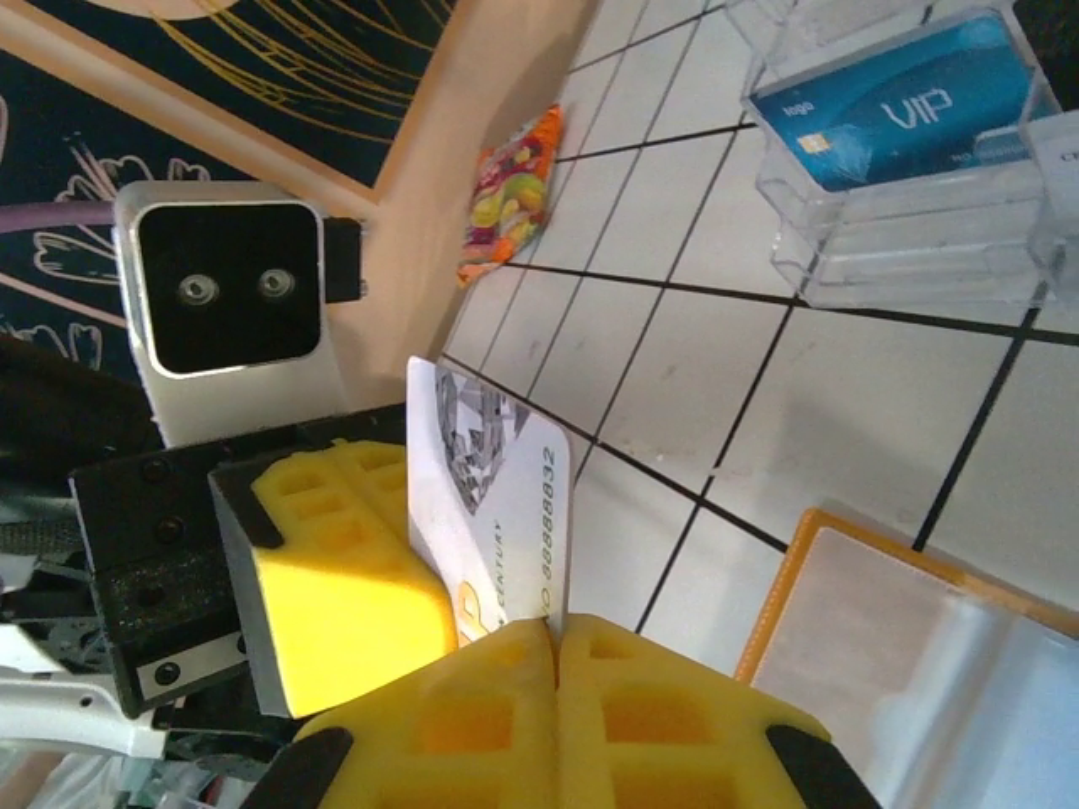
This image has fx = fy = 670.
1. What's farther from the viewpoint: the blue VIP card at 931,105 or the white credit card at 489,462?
the blue VIP card
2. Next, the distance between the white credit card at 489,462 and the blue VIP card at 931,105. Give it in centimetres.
about 19.9 centimetres
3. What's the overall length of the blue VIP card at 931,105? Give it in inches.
about 3.3 inches
